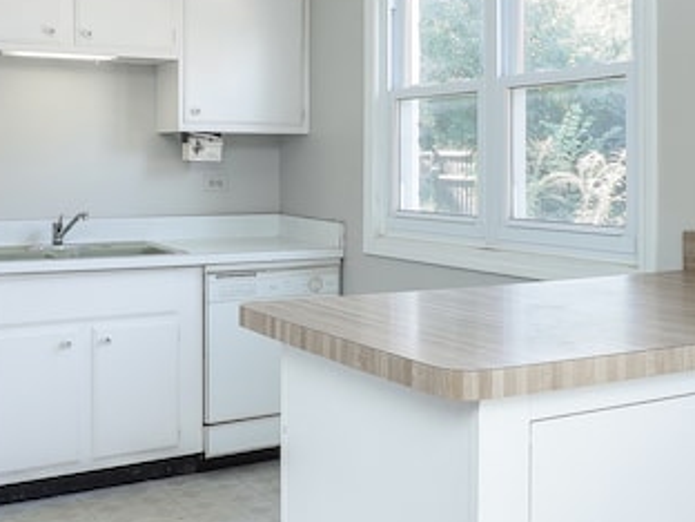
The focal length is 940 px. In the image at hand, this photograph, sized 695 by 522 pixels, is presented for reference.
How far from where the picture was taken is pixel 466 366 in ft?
4.20

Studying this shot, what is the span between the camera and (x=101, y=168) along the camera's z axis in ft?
14.1

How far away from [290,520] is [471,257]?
68.1 inches

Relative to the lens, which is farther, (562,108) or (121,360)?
(121,360)

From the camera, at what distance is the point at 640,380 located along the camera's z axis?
142 centimetres

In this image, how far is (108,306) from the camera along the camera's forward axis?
12.5ft

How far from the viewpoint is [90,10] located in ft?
12.9

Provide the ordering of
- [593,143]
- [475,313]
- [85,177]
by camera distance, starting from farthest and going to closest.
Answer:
[85,177] > [593,143] > [475,313]

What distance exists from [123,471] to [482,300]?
2.44m

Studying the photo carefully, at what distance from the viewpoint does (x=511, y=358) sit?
4.39 feet

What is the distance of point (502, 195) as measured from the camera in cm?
325

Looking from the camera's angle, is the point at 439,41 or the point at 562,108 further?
the point at 439,41

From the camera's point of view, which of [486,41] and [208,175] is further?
[208,175]

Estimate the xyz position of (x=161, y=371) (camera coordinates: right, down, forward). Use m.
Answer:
(-0.75, 0.44, 3.92)

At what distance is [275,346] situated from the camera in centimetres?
417

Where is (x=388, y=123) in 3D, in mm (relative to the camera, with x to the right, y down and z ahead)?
(175, -578, 3920)

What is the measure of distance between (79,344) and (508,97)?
191 cm

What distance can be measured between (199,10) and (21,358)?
1.66 metres

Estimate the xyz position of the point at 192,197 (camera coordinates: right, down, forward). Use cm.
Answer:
(-74, -31, 453)

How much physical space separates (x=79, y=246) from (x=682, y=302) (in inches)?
118

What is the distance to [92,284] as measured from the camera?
3764mm

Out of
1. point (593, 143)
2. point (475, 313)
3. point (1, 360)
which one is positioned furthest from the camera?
point (1, 360)

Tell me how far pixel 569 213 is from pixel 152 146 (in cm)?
217
